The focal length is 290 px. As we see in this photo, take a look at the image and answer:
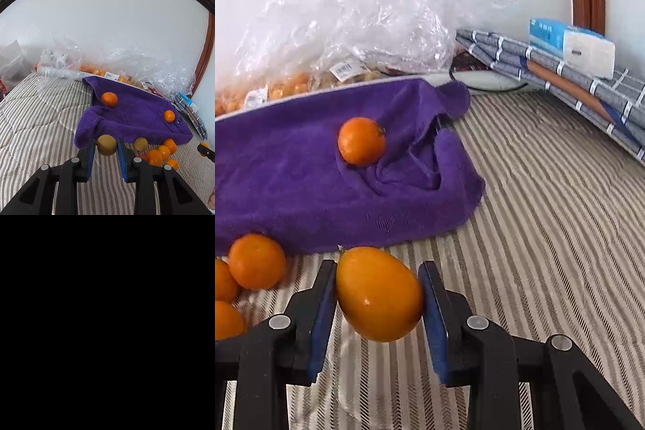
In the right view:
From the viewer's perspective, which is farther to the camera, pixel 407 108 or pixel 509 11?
pixel 509 11

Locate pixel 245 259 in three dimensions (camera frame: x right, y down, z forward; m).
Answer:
(-0.116, 0.031, 0.152)

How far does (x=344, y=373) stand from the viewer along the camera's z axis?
13.4cm

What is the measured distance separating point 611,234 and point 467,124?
0.188 meters

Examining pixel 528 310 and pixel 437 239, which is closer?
pixel 528 310

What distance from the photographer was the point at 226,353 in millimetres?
58

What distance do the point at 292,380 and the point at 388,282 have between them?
49mm

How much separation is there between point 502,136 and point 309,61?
32.5cm

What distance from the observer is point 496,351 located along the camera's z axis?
70 mm

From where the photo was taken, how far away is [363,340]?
14.8 centimetres

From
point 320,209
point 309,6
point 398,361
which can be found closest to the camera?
point 398,361

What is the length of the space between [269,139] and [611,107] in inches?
15.33

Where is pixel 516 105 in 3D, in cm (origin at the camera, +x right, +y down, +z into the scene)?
(11.4, -13.4, 32.9)

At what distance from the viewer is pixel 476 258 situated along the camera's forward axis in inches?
7.25

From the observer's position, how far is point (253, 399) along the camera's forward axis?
0.044m

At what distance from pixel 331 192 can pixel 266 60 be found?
330 millimetres

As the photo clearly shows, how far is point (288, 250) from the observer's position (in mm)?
182

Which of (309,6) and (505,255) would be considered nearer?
(505,255)

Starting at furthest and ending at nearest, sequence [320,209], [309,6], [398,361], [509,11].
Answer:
1. [509,11]
2. [309,6]
3. [320,209]
4. [398,361]

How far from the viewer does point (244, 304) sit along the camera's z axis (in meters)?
0.161

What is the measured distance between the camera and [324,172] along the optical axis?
243mm

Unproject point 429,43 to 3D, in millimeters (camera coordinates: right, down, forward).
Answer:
(7, -213, 312)

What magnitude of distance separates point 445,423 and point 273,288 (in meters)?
0.141
